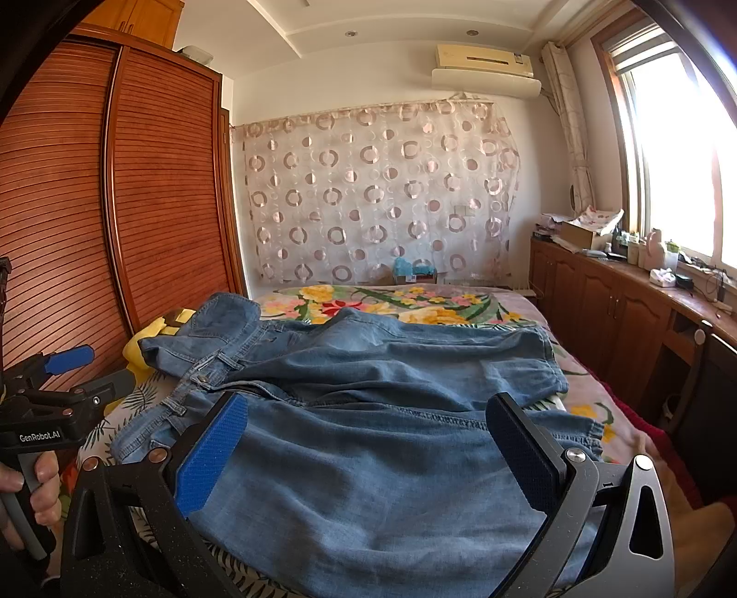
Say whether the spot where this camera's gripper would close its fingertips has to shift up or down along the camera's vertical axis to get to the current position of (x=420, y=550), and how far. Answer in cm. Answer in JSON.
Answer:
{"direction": "down", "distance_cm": 11.1}

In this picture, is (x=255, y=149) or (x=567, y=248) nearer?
(x=567, y=248)

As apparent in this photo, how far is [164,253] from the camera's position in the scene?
956mm

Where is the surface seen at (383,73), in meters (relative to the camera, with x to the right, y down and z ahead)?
(0.132, -1.886, 1.648)

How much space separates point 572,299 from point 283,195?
7.232 feet

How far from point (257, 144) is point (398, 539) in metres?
2.585

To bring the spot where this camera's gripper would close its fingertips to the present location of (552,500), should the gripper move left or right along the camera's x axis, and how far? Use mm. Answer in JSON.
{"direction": "right", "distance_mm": 50}

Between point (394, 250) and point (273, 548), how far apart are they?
6.935 feet

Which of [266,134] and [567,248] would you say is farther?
[266,134]

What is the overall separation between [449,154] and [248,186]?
5.358 ft

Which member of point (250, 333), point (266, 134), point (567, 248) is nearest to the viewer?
point (250, 333)

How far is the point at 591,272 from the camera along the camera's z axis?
1.164 metres

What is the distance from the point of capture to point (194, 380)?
312 mm

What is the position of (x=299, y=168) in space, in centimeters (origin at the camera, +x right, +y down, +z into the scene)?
(-52.8, -114.4, 200.7)

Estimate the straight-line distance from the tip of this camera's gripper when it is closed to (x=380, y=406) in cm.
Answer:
13.8

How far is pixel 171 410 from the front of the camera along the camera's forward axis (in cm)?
25.4

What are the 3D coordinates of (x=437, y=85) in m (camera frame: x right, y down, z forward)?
(0.532, -1.715, 1.592)

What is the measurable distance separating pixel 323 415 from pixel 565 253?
179.0 centimetres

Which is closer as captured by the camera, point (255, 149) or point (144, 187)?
point (144, 187)

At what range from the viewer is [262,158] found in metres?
2.008

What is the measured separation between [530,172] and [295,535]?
2394mm

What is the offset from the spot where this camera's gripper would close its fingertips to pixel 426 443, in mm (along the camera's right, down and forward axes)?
(47, 69, 82)

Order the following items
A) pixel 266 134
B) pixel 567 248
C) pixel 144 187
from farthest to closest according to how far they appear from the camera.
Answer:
pixel 266 134 → pixel 567 248 → pixel 144 187

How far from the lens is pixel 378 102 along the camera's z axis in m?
1.748

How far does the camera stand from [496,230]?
6.247 ft

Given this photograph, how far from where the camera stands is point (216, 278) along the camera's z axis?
1327 mm

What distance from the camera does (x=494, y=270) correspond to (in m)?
2.012
